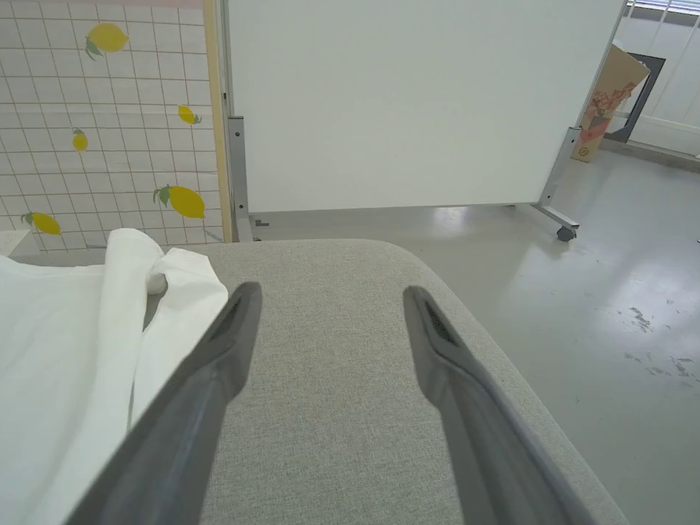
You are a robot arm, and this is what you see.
What is the depth value of the white wheeled panel @ column 399, row 103?

~1068 millimetres

What is the depth value of the lemon-print tiled wall @ column 36, row 109?

~671 millimetres

What is the depth value of the bare grey worktop @ column 327, row 437?

~255 millimetres

